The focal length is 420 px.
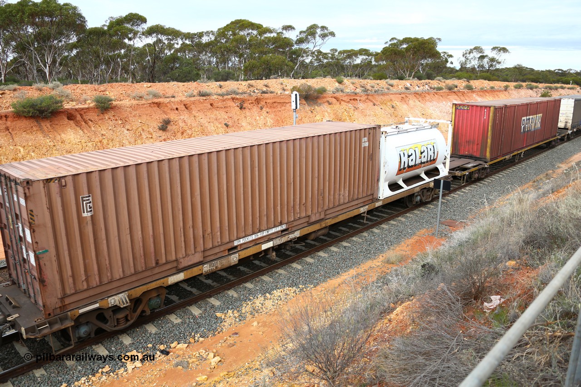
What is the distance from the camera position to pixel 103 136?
20562 millimetres

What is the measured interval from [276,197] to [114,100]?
17.0 meters

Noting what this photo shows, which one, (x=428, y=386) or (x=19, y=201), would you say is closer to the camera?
(x=428, y=386)

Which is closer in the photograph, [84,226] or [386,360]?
[386,360]

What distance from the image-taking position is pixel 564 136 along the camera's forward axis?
2909 cm

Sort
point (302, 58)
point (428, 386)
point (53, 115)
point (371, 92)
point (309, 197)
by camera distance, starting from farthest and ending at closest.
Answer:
1. point (302, 58)
2. point (371, 92)
3. point (53, 115)
4. point (309, 197)
5. point (428, 386)

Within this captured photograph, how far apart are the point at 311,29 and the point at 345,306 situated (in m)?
54.1

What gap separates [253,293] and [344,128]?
5.33 m

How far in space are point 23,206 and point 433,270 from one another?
7319mm

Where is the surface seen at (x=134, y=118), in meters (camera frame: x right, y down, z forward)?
(-8.41, -4.05, 22.48)

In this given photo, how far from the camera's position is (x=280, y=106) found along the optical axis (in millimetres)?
29141

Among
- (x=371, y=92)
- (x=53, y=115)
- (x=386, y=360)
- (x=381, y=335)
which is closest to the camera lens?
(x=386, y=360)

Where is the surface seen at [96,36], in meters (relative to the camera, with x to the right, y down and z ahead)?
(-17.39, -14.03, 37.47)

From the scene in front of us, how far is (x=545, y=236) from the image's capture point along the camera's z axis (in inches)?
314

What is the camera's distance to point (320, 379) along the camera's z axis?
5.15m

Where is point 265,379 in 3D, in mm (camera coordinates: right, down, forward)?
(-335, 2483, 5566)

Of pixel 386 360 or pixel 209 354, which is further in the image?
pixel 209 354

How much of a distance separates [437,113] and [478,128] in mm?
23389

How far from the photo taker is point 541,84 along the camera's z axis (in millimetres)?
69688

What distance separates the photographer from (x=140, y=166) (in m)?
7.07

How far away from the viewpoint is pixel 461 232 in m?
10.9

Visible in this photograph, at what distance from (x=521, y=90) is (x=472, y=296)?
63.1m

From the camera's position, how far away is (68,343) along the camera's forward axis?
23.5 feet
